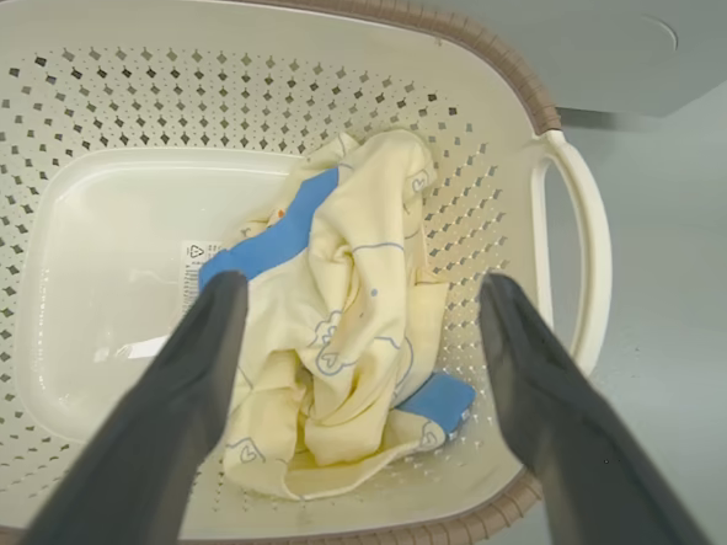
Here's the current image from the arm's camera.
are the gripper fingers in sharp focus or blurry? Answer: Blurry
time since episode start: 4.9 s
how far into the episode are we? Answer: 4.9 s
What's the depth of the point at (x=709, y=116) in this frame in cm? A rough figure will do. Say it as you would aloud. Answer: forty-eight centimetres
What's the range from the camera to the point at (x=292, y=201) in cm? A rough figure will do. Say it as you would aloud. Answer: thirty-nine centimetres
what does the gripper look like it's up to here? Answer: It seems to be picking up or dropping off a piece of fabric in a laundry basket.
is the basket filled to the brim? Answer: No, mostly empty
